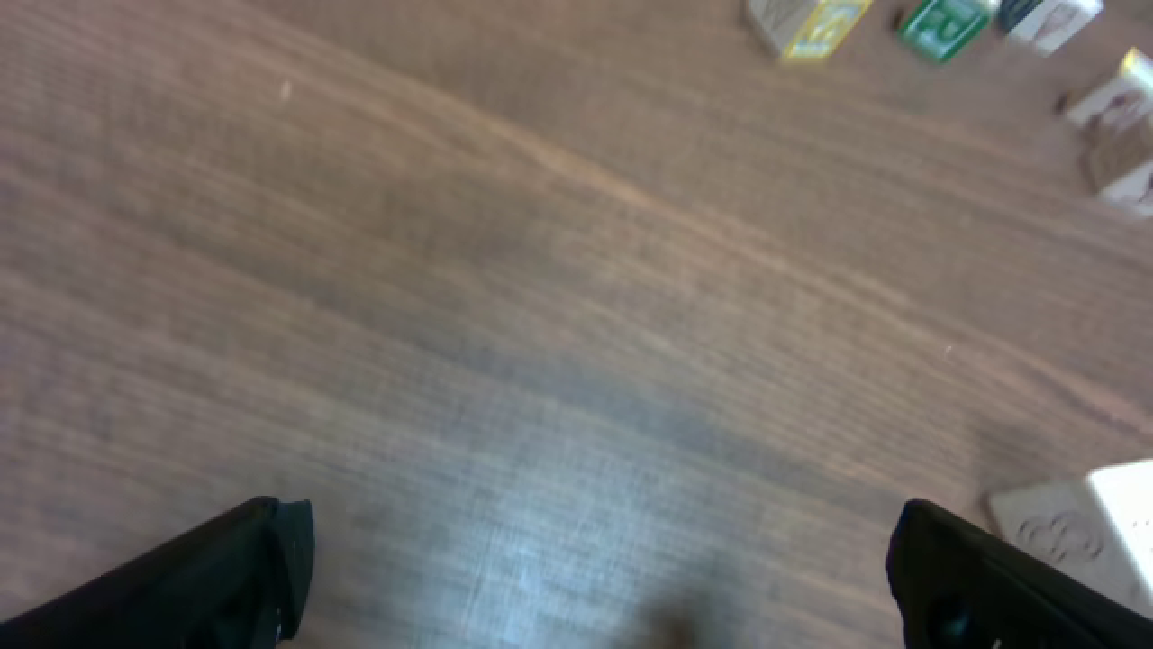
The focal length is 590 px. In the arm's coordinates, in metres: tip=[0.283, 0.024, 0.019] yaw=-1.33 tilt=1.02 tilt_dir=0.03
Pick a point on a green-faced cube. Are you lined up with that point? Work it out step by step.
Green-faced cube: pixel (943, 26)
Where the gripper would land, going straight down: (527, 559)
Offset right in the picture ~ 0.181 m
Offset up in the picture ~ 0.240 m
Picture right, in the arm's axes = (cos(yaw), sin(yaw)) = (cos(-1.33), sin(-1.33)) = (0.238, -0.971)
Picture up, in the arm's axes = (-sin(yaw), cos(yaw)) = (0.971, 0.238)
Move = offset right * picture right + offset up * picture up = 0.181 * (0.238, -0.971) + 0.240 * (0.971, 0.238) = (0.276, -0.119) m
New position = tip + move = (0.283, 0.024) + (0.276, -0.119) = (0.559, -0.095) m
Distance to move = sqrt(0.276**2 + (-0.119)**2) = 0.301 m
Lined up (within 0.02 m)? 0.301 >= 0.02, so no
